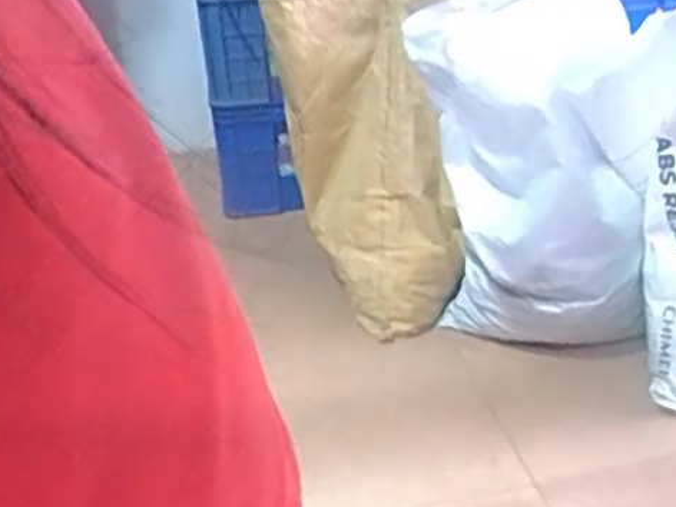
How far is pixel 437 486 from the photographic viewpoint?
1225mm

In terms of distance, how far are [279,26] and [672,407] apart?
3.862 ft

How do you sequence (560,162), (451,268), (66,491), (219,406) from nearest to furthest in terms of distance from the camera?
1. (66,491)
2. (219,406)
3. (560,162)
4. (451,268)

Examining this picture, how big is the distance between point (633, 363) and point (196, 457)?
1.479 metres

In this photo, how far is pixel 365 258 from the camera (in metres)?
1.689

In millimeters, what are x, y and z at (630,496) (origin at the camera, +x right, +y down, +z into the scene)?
(407, 337, 1153)

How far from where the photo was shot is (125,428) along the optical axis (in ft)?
0.477

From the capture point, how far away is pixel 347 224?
170.3cm

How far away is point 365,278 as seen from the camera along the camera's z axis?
1.694 meters

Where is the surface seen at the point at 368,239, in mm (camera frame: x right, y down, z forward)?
(62, -27, 1673)

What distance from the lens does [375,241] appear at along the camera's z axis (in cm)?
166.6

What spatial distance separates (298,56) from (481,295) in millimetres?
718

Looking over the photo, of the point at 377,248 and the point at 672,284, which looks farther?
the point at 377,248

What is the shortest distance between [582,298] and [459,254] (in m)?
0.279

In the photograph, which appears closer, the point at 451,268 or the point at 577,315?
the point at 577,315

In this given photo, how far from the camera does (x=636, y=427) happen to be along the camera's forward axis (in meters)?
1.370

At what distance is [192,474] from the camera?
0.512 ft

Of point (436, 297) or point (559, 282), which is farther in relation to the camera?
point (436, 297)

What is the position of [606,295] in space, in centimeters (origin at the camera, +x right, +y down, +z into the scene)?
(47.8, 7.5, 147.2)

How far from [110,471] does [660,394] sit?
1426 millimetres

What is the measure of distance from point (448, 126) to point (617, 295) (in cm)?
42.8

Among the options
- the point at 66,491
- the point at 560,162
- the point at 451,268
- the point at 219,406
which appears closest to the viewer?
the point at 66,491

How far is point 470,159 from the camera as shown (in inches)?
58.03
